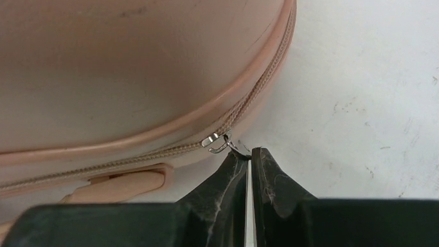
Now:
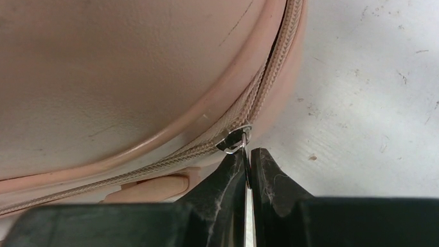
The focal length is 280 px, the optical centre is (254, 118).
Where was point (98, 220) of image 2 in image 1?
on the gripper
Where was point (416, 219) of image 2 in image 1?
on the gripper
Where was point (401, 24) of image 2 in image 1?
[367, 121]
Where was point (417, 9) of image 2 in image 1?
[379, 108]
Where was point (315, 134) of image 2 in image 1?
hidden
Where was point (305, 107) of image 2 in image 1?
hidden
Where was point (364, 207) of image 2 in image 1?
on the gripper
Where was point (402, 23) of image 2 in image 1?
[367, 120]
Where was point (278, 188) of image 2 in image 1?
on the gripper
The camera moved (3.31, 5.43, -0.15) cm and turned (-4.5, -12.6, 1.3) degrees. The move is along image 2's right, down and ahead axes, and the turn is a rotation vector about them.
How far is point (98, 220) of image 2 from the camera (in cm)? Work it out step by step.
Same point in image 1: it moves with the camera, so can't triangulate
Estimated depth ≈ 3.2 cm
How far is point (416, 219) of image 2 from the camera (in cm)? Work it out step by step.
Same point in image 1: it moves with the camera, so can't triangulate
Estimated depth ≈ 3.2 cm
